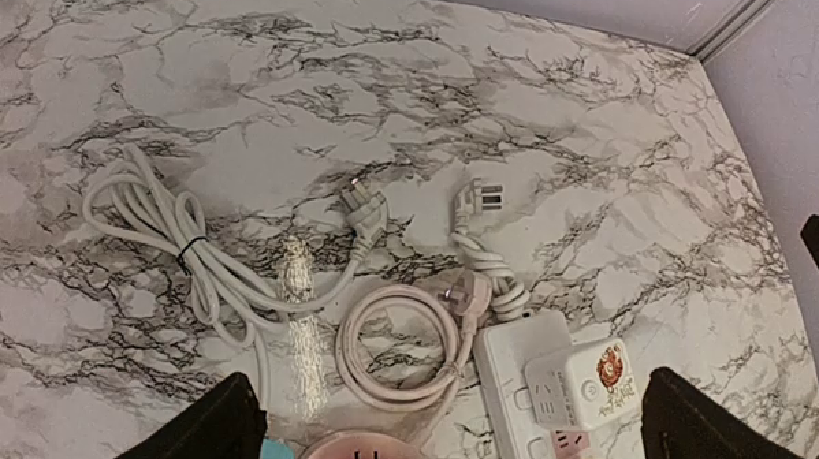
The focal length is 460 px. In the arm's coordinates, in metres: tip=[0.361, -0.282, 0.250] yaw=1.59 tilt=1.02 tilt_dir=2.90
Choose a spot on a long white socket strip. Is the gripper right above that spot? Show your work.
Long white socket strip: pixel (506, 346)
Going straight down, the gripper lands at: (320, 403)
Offset right in the picture ~ 0.133 m
Offset up in the picture ~ 0.046 m
Picture right, in the arm's axes = (cos(yaw), sin(yaw)) = (cos(1.59), sin(1.59)) = (-0.019, 1.000)
Picture up, in the arm's axes = (-sin(yaw), cos(yaw)) = (-1.000, -0.019)
Move = offset right * picture right + offset up * picture up = 0.133 * (-0.019, 1.000) + 0.046 * (-1.000, -0.019) = (-0.049, 0.132) m
New position = tip + move = (0.361, -0.282) + (-0.049, 0.132) = (0.312, -0.150) m
Length of the move = sqrt((-0.049)**2 + 0.132**2) = 0.141 m
Lined up (within 0.02 m)? 0.141 >= 0.02, so no
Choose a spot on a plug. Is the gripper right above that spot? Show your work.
Plug: pixel (369, 212)
Going straight down, the gripper lands at: (320, 403)
Offset right in the picture ~ 0.023 m
Offset up in the picture ~ 0.142 m
Picture right, in the arm's axes = (cos(yaw), sin(yaw)) = (cos(1.59), sin(1.59)) = (-0.019, 1.000)
Picture up, in the arm's axes = (-sin(yaw), cos(yaw)) = (-1.000, -0.019)
Move = offset right * picture right + offset up * picture up = 0.023 * (-0.019, 1.000) + 0.142 * (-1.000, -0.019) = (-0.142, 0.020) m
New position = tip + move = (0.361, -0.282) + (-0.142, 0.020) = (0.219, -0.262) m
Length of the move = sqrt((-0.142)**2 + 0.020**2) = 0.143 m
Lined up (within 0.02 m)? 0.143 >= 0.02, so no
